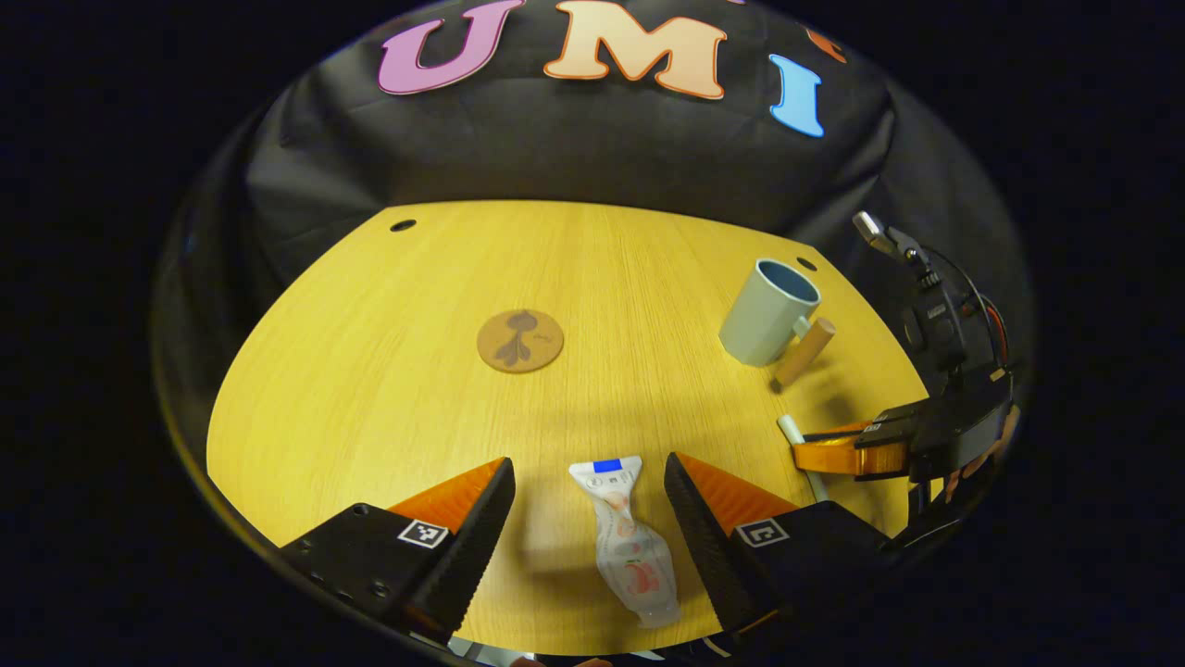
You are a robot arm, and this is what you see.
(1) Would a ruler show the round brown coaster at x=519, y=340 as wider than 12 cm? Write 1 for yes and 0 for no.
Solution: 0
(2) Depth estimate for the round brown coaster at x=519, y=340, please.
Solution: 27.6 cm
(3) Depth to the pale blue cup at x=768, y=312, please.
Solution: 23.8 cm
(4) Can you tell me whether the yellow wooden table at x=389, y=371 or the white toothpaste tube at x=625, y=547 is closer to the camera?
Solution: The white toothpaste tube
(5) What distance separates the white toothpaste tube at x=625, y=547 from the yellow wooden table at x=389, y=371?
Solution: 25.5 cm
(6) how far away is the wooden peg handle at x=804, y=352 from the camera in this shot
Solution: 20.2 cm
